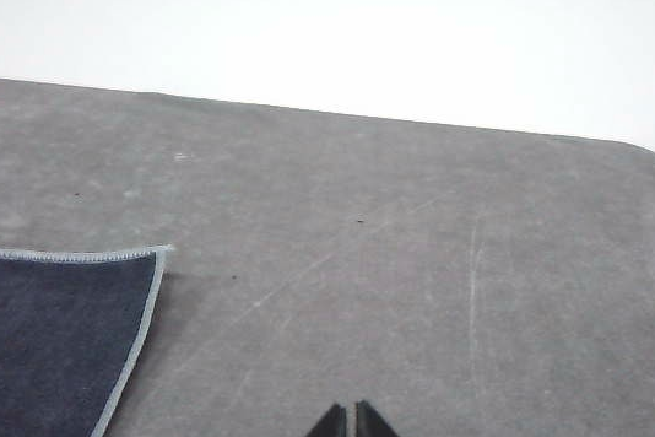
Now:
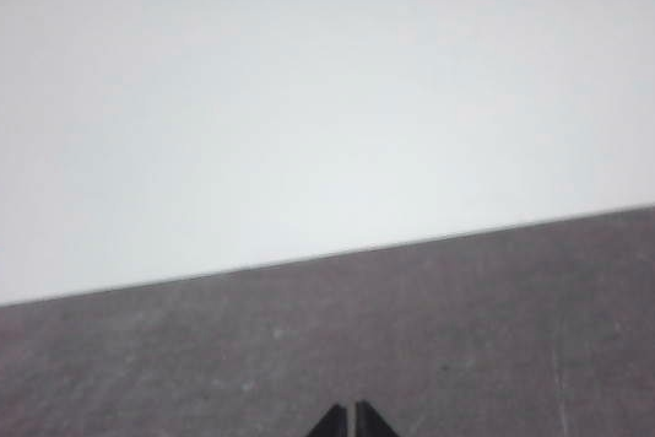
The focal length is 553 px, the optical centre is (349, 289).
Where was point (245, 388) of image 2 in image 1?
[128, 194]
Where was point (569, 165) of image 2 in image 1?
[526, 71]
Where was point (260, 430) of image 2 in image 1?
[137, 233]
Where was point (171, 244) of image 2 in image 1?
[69, 40]
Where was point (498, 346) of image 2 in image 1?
[419, 214]
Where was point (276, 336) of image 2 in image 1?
[177, 158]
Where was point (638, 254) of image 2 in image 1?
[569, 172]
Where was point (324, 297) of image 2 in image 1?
[240, 137]
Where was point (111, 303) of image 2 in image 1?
out of view
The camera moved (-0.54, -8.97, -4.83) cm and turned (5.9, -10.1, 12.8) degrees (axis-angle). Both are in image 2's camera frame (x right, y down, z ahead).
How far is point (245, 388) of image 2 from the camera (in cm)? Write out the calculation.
In image 1: (128, 194)
Lens distortion: small
Corrected for the turn = (128, 194) rotated by (-5.9, 10.1, -12.8) degrees = (227, 293)
Shift in y = 293 - 388 = -95 px
Pixels from centre = 293 - 289 = 4 px
Depth = (focal length * move down - pixels from centre * move ahead) / shift = (553 * (-8.97) - 4 * (-4.83)) / (-95) = (-4960.41 - (-19.32)) / (-95) = -4941.09 / (-95) = 52.0 cm
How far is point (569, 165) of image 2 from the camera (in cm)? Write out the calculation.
In image 1: (526, 71)
Lens distortion: small
Corrected for the turn = (526, 71) rotated by (-5.9, 10.1, -12.8) degrees = (581, 77)
Shift in y = 77 - 165 = -88 px
Pixels from centre = 77 - 289 = -212 px
Depth = (focal length * move down - pixels from centre * move ahead) / shift = (553 * (-8.97) - (-212) * (-4.83)) / (-88) = (-4960.41 - 1023.96) / (-88) = -5984.37 / (-88) = 68.0 cm
